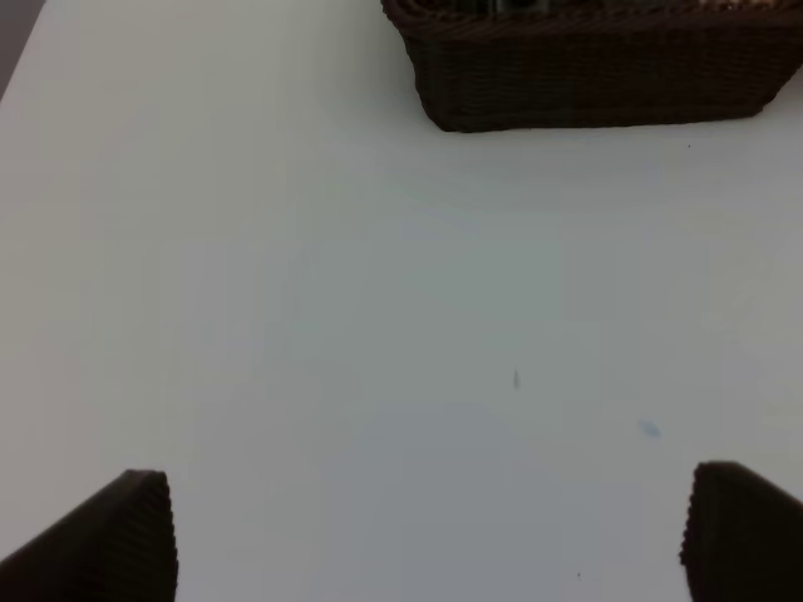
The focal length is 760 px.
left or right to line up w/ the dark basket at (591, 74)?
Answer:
Right
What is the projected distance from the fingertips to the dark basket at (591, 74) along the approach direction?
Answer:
Approximately 0.394 m
